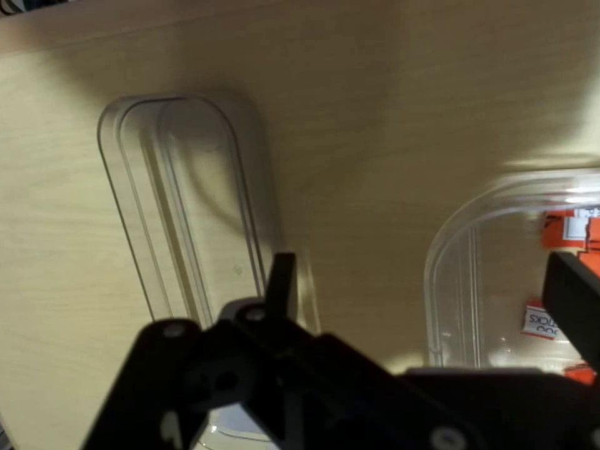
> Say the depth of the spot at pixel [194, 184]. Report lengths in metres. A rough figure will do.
0.32 m.
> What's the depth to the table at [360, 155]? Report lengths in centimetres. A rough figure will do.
27 cm or so.
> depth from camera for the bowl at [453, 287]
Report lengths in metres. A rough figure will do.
Roughly 0.28 m.
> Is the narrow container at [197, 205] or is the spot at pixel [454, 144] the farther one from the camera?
the narrow container at [197, 205]
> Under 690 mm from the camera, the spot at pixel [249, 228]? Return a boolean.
True
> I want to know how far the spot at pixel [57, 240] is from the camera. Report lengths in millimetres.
The spot at pixel [57, 240] sits about 385 mm away.
